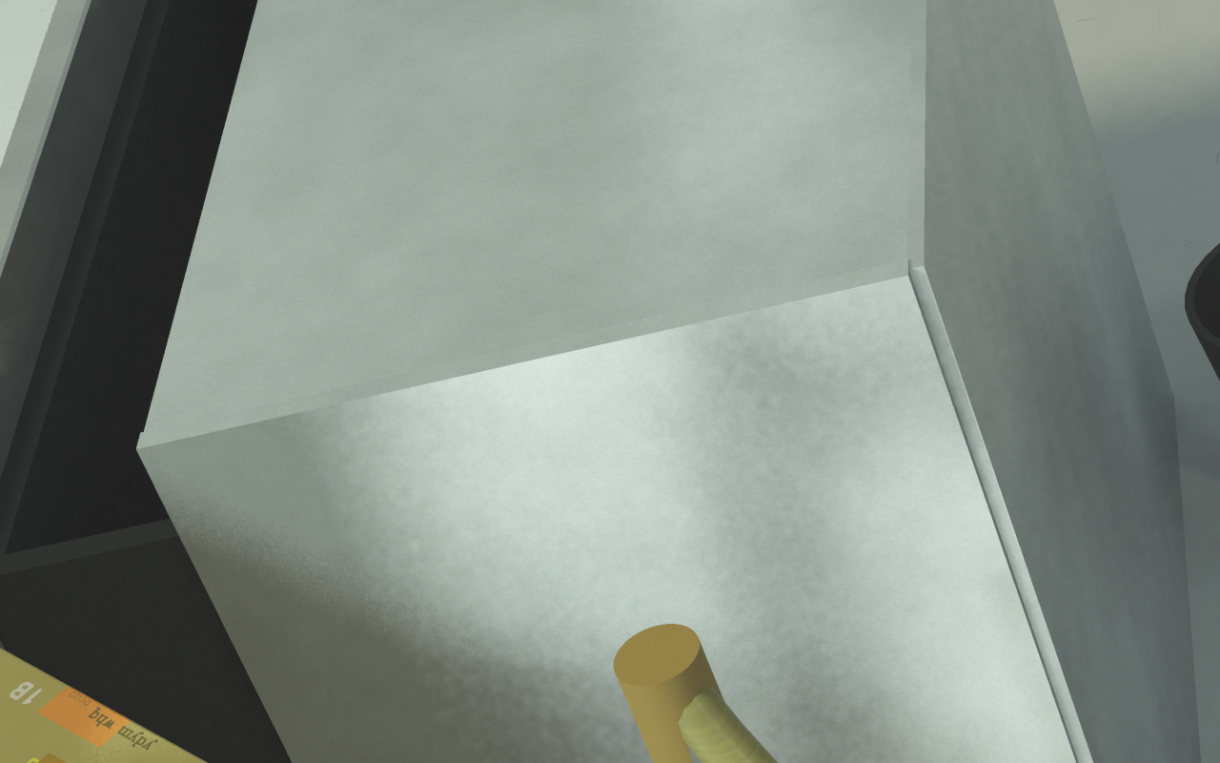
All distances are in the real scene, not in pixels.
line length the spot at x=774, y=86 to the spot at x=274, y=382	14.5 cm.
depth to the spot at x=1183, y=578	125.4 cm.
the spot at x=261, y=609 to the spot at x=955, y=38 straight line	23.3 cm.
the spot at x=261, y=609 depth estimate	96.9 cm.
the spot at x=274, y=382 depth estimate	94.6 cm.
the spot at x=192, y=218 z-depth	117.7 cm.
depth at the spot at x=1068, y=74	124.8 cm.
